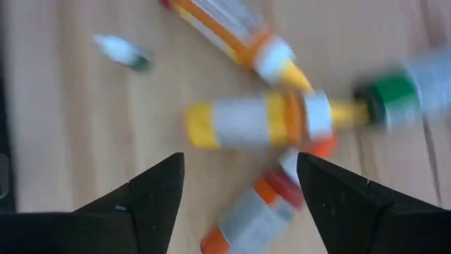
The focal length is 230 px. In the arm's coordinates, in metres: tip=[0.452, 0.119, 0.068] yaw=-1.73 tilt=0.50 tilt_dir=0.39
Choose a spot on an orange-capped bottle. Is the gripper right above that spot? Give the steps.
Orange-capped bottle: at (232, 32)
Spot straight below the gripper: (264, 157)
Offset right in the picture ~ -0.015 m
Offset up in the picture ~ 0.082 m
Picture right, in the arm's axes = (cos(yaw), sin(yaw)) = (cos(-1.73), sin(-1.73)) = (-0.159, -0.987)
Picture up, in the arm's axes = (-sin(yaw), cos(yaw)) = (0.987, -0.159)
Move = offset right * picture right + offset up * picture up = -0.015 * (-0.159, -0.987) + 0.082 * (0.987, -0.159) = (0.083, 0.002) m
Goal = tip + move = (0.452, 0.119) + (0.083, 0.002) = (0.535, 0.121) m
Length of the move = sqrt(0.083**2 + 0.002**2) = 0.083 m
Lined up (within 0.02 m)? 0.083 >= 0.02, so no
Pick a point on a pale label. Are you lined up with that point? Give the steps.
Pale label: at (257, 122)
Spot straight below the gripper: (264, 157)
Offset right in the picture ~ -0.001 m
Offset up in the picture ~ 0.023 m
Picture right, in the arm's axes = (cos(yaw), sin(yaw)) = (cos(-1.73), sin(-1.73)) = (-0.159, -0.987)
Picture up, in the arm's axes = (-sin(yaw), cos(yaw)) = (0.987, -0.159)
Move = offset right * picture right + offset up * picture up = -0.001 * (-0.159, -0.987) + 0.023 * (0.987, -0.159) = (0.023, -0.003) m
Goal = tip + move = (0.452, 0.119) + (0.023, -0.003) = (0.475, 0.116) m
Length of the move = sqrt(0.023**2 + (-0.003)**2) = 0.023 m
Lined up (within 0.02 m)? 0.023 >= 0.02, so no
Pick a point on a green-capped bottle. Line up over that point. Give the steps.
Green-capped bottle: at (402, 92)
Spot straight below the gripper: (264, 157)
Offset right in the picture ~ 0.081 m
Offset up in the picture ~ 0.039 m
Picture right, in the arm's axes = (cos(yaw), sin(yaw)) = (cos(-1.73), sin(-1.73)) = (-0.159, -0.987)
Picture up, in the arm's axes = (-sin(yaw), cos(yaw)) = (0.987, -0.159)
Move = offset right * picture right + offset up * picture up = 0.081 * (-0.159, -0.987) + 0.039 * (0.987, -0.159) = (0.026, -0.086) m
Goal = tip + move = (0.452, 0.119) + (0.026, -0.086) = (0.478, 0.033) m
Length of the move = sqrt(0.026**2 + (-0.086)**2) = 0.090 m
Lined up already (within 0.02 m)? 0.090 >= 0.02, so no
